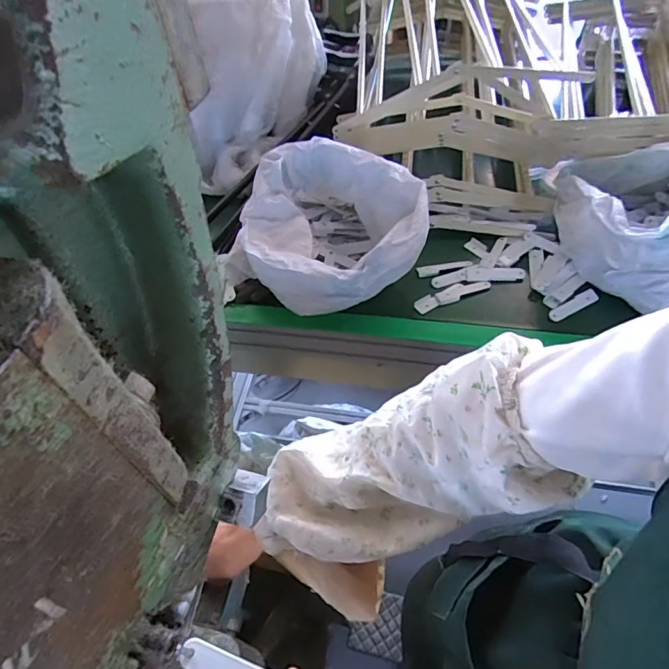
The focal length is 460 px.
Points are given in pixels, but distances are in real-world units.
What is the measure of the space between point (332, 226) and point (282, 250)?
0.136 meters

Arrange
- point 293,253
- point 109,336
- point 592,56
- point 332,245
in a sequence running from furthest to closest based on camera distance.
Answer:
point 592,56 > point 332,245 > point 293,253 > point 109,336

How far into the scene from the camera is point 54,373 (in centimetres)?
10.3

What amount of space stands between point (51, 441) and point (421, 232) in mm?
643

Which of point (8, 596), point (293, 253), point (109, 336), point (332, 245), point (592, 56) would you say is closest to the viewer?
point (8, 596)

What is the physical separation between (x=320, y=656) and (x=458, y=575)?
83.6cm

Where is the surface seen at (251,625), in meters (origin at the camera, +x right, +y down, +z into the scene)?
(-0.200, 0.703, 1.098)

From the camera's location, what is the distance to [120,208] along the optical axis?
15.4 centimetres

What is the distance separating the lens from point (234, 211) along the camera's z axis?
3.294 ft

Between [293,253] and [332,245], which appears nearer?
[293,253]

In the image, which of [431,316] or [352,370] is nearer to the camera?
[431,316]

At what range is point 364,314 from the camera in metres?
0.751

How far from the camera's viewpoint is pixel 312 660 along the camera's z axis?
110.3cm

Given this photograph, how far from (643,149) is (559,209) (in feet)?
0.480

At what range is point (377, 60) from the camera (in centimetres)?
98.9

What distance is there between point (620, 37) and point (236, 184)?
1005 mm

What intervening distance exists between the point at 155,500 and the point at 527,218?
86.4 cm

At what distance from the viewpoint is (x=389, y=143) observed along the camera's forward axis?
906 mm

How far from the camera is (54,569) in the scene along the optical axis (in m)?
0.111

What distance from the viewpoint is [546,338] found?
706 millimetres

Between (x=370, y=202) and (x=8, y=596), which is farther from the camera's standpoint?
(x=370, y=202)

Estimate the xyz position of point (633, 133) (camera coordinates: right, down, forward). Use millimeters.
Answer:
(489, -329, 744)

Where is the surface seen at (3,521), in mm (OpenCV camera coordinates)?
(-69, 39, 94)
